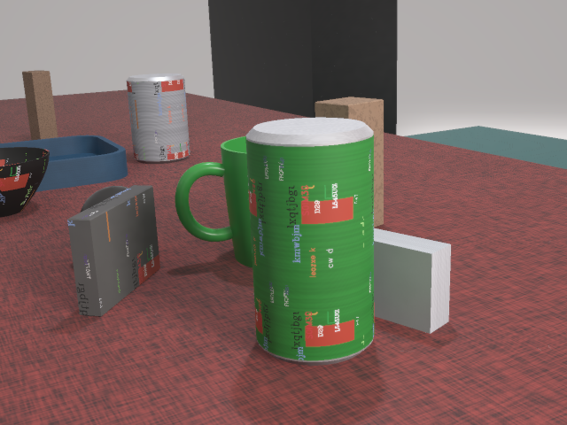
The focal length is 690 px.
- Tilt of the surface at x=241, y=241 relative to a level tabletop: 84 degrees
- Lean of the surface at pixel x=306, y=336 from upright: 0 degrees
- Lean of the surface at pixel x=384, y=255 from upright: 0 degrees
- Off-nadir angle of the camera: 74 degrees
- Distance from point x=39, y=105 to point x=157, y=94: 30.3 cm
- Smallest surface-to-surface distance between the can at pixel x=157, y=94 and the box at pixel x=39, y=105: 23.1 cm
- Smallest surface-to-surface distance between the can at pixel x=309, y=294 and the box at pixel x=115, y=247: 10.5 cm
